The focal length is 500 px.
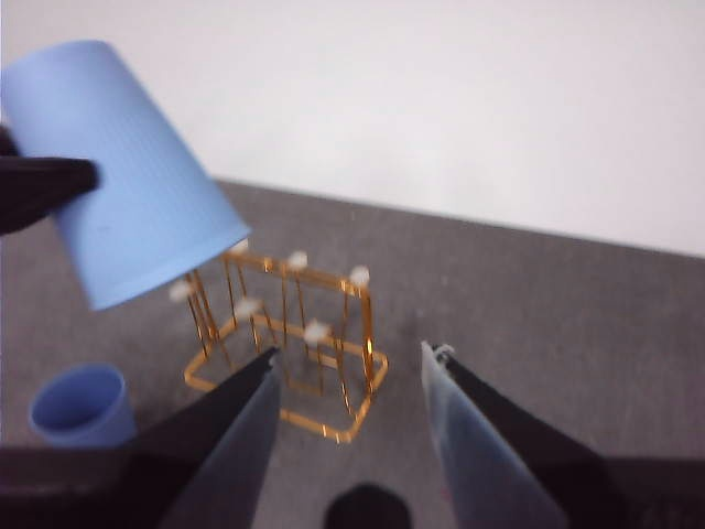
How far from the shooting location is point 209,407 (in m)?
0.093

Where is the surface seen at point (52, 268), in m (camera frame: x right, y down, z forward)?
(-0.482, 0.008, 0.779)

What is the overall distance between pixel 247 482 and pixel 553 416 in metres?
0.534

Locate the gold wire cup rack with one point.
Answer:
(289,336)

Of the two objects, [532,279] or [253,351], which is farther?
[532,279]

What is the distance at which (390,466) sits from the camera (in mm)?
516

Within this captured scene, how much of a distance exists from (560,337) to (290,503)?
39.4cm

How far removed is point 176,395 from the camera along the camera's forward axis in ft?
1.930

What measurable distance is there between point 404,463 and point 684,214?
0.587m

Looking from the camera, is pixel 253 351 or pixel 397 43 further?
pixel 397 43

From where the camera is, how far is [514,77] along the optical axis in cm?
73.0

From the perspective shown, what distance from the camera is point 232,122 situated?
0.937 metres

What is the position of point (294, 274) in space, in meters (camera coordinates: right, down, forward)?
(-0.070, 0.013, 0.517)

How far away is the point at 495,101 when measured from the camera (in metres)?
0.760

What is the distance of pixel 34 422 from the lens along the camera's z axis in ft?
1.445

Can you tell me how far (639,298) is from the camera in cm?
71.2

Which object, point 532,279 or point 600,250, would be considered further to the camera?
point 600,250

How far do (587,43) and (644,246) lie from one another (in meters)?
0.342
